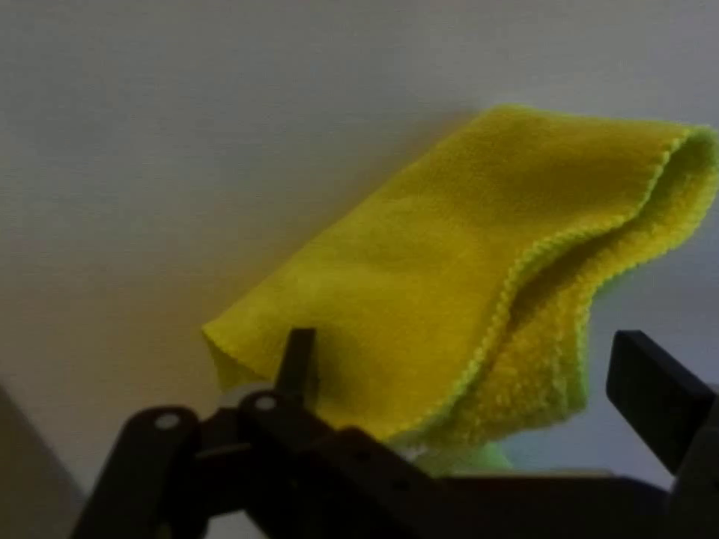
Prompt: Camera distance of the green towel located at <418, 277>?
Response: Estimated at 0.168 m.

Prompt: Depth reading at pixel <571, 181>?
Response: 0.156 m.

Prompt: Pixel <335, 220> closer than pixel <466, 396>?
Response: Nope.

